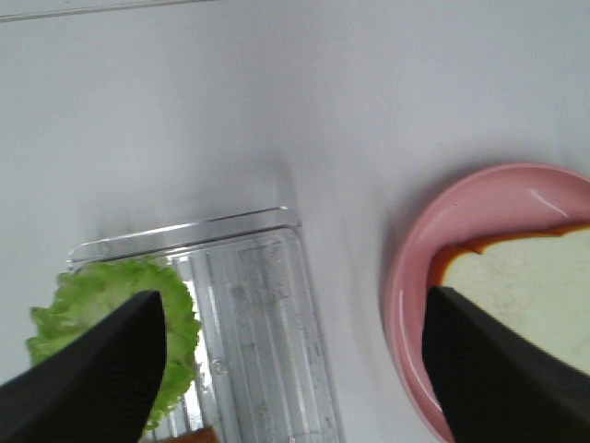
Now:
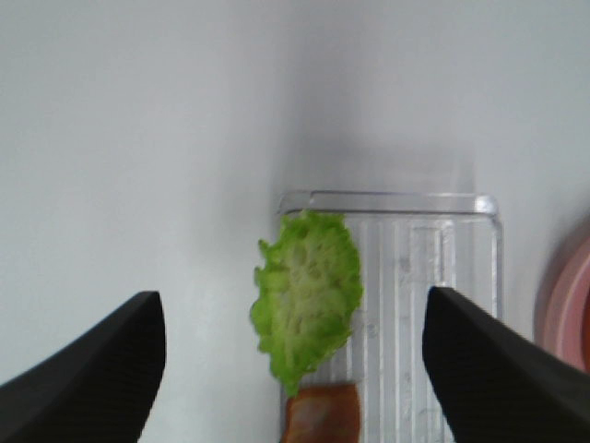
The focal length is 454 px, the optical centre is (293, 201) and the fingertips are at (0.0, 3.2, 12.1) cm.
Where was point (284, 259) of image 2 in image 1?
[82, 319]
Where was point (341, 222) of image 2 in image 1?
[153, 264]
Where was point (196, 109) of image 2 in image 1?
out of view
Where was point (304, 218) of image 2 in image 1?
[88, 272]
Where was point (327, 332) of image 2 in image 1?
[168, 381]
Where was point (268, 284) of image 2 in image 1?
[53, 351]
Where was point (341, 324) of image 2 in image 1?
[182, 368]
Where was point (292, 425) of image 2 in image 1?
out of view
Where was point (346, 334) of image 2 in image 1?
[189, 378]
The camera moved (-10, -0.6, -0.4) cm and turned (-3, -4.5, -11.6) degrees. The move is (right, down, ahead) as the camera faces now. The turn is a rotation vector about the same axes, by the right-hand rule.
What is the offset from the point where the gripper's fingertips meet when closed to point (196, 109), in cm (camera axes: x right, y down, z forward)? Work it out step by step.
Same point in image 1: out of view, so can't triangulate
Depth by eye ~ 30.7 cm
Right of the camera = (x - centre x) * depth / focal length = (196 - 293) * 30.7 / 454 = -6.6 cm
Down from the camera = (y - centre y) * depth / focal length = (109 - 201) * 30.7 / 454 = -6.2 cm
From the fingertips = (right, down, depth) - fingertips = (-6.6, -6.2, 30.7) - (0.0, 3.2, 12.1) = (-6.6, -9.4, 18.6) cm
If I closed now, would that point be between the fingertips? no
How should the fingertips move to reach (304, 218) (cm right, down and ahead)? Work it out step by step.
Same point in image 1: (88, 272)
Lens distortion: small
Corrected for the turn = (88, 272) rotated by (3, 4.5, 11.6) degrees = (123, 209)
Parallax in x = 123 - 304 = -181 px
Pixels from centre = 123 - 293 = -170 px
Depth = (focal length * move right - pixels from centre * move ahead) / parallax = (454 * (-10) - (-170) * (-0.4)) / (-181) = (-4540 - 68) / (-181) = -4608 / (-181) = 25.5 cm
Right of the camera = (x - centre x) * depth / focal length = (304 - 293) * 25.5 / 454 = 0.6 cm
Down from the camera = (y - centre y) * depth / focal length = (218 - 201) * 25.5 / 454 = 1.0 cm
From the fingertips = (right, down, depth) - fingertips = (0.6, 1.0, 25.5) - (0.0, 3.2, 12.1) = (0.6, -2.2, 13.4) cm
If I closed now, would that point be between the fingertips? no
